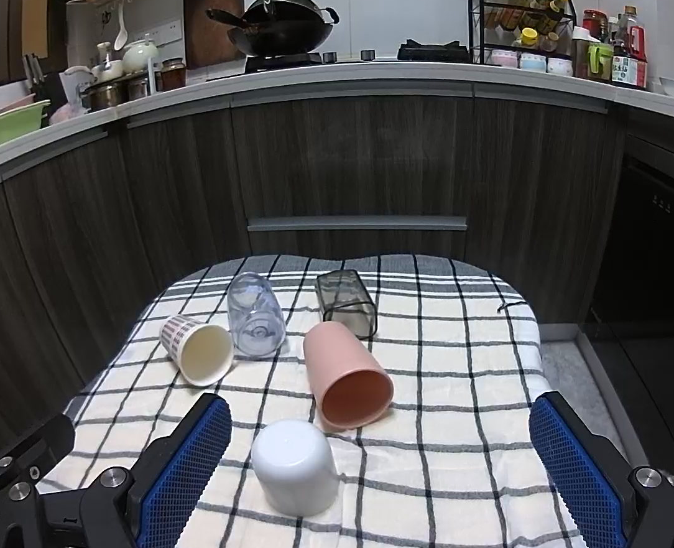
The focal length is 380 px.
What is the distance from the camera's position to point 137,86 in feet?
4.098

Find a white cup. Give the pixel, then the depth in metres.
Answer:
(295, 467), 0.253 metres

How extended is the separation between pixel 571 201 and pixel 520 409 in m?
0.740

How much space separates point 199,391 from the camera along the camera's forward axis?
416 millimetres

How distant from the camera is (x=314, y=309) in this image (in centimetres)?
54.9

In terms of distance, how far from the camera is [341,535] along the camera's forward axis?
0.255m

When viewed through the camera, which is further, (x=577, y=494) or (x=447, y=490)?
(x=447, y=490)

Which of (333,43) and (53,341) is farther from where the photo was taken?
(333,43)

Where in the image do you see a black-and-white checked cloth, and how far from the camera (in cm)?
(436, 484), 28.8 cm

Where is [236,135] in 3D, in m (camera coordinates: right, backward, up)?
(-0.263, -0.920, 0.354)

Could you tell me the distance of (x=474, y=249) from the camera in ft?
3.213

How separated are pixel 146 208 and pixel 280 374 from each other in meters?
0.877

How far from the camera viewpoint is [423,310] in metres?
0.521

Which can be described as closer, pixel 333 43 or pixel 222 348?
pixel 222 348

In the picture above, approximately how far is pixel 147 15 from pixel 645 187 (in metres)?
1.864

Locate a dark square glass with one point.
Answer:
(347, 302)

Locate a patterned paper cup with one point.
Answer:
(196, 349)

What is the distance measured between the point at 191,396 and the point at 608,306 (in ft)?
3.280

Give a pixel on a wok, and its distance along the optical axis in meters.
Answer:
(281,27), 0.921 meters

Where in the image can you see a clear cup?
(254, 314)

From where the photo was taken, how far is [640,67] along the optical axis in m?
0.647

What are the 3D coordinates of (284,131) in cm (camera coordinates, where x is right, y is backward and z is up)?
(-13.5, -90.1, 35.1)

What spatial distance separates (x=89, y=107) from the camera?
1.253 metres
